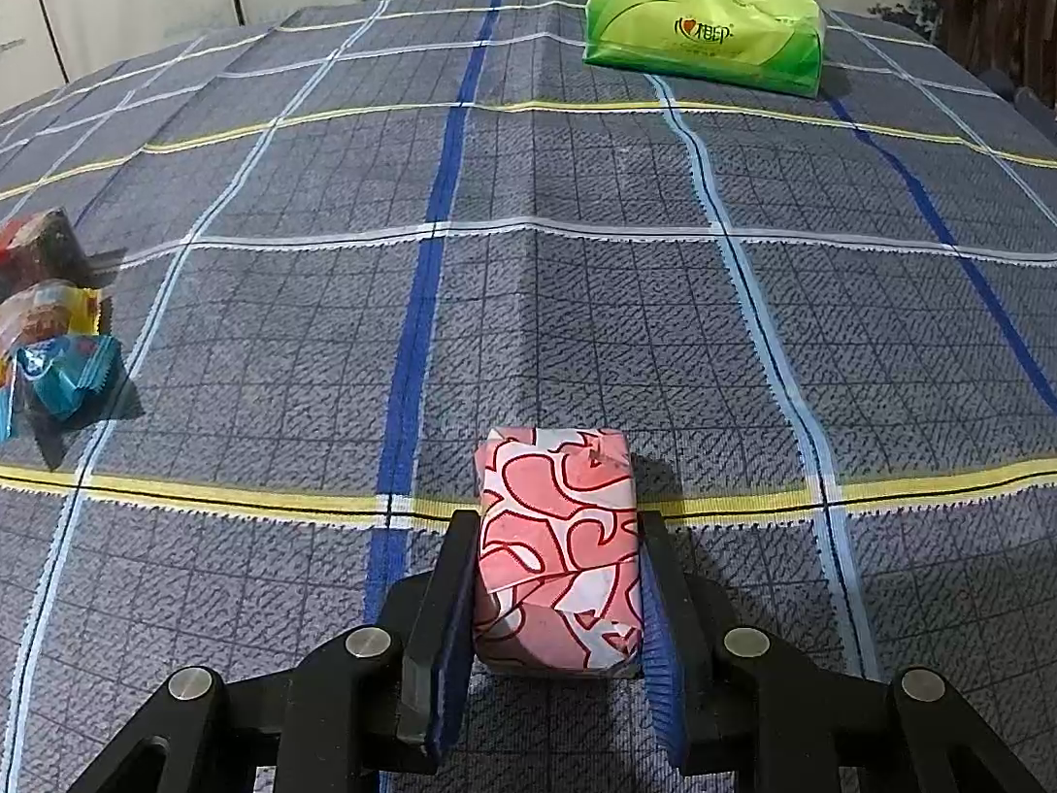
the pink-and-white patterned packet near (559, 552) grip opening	1.2 inches
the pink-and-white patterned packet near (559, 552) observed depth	4.1 inches
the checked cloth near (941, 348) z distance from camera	6.5 inches
